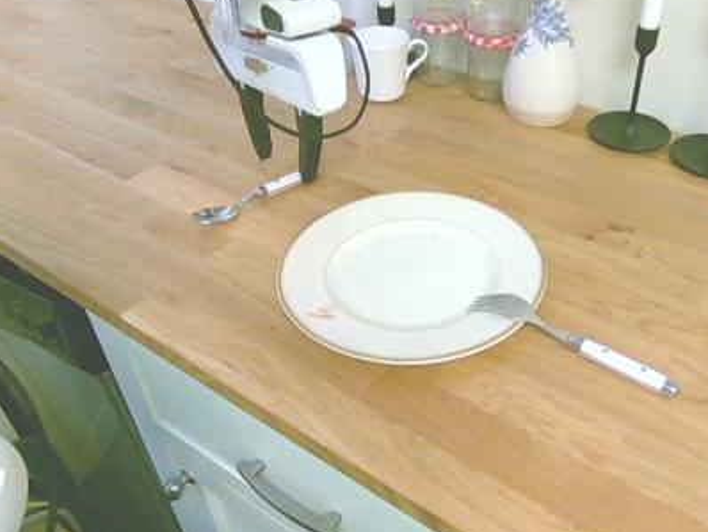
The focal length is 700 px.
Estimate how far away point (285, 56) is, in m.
0.70
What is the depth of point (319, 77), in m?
0.67
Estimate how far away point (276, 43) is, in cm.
67.5
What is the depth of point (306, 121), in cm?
73.1
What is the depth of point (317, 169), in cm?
78.3
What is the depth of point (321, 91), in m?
0.68
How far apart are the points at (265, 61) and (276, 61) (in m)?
0.02
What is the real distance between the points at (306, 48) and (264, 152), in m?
0.20
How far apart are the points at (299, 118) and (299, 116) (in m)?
0.002
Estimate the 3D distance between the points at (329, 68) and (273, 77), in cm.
7.9
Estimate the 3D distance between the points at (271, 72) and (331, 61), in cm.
8.2
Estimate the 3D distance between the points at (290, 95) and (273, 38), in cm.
6.0
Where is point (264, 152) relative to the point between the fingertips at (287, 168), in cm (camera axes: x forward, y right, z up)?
1.5, -3.1, 2.1
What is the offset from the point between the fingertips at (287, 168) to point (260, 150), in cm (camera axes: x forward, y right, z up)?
1.1, -3.4, 2.2
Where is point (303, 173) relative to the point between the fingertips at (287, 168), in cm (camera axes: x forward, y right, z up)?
-4.2, 2.7, -1.1
